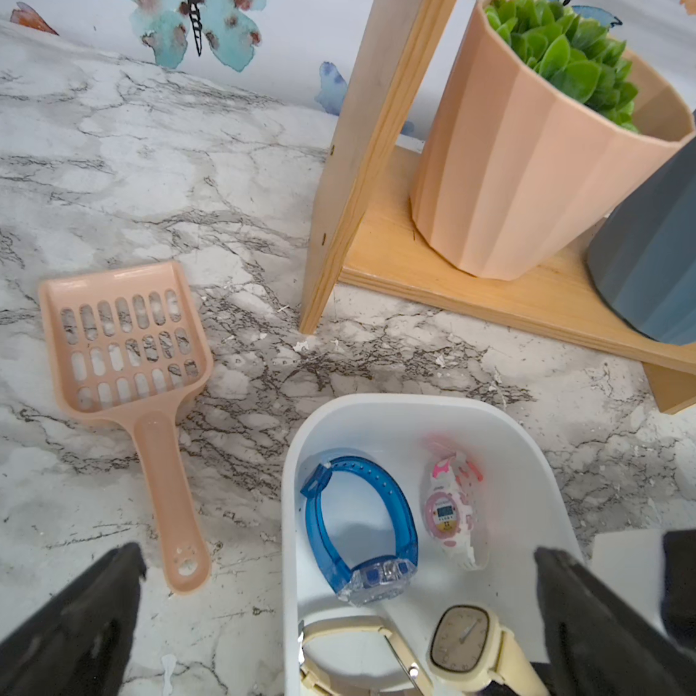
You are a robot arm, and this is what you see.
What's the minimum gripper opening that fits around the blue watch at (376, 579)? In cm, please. I'd estimate 6.5 centimeters.
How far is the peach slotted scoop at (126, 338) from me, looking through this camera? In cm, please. 28.1 centimeters, roughly.
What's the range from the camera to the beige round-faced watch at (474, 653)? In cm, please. Depth: 16.0 centimeters.
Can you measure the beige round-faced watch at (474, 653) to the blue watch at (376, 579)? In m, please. approx 0.064 meters
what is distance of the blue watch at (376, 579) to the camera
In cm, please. It's 21.5 centimeters away.
